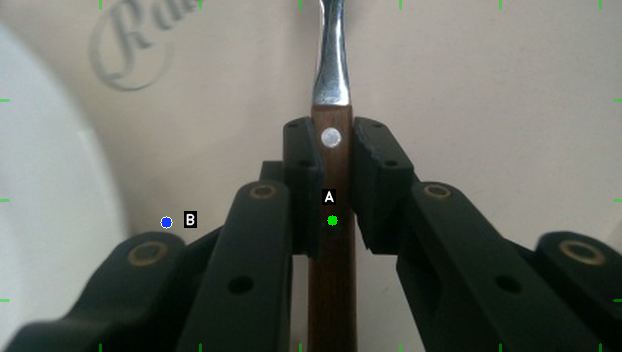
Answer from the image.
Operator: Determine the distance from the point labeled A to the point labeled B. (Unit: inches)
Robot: 2.5 in
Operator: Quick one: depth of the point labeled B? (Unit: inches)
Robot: 4.7 in
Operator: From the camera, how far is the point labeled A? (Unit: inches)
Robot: 4.0 in
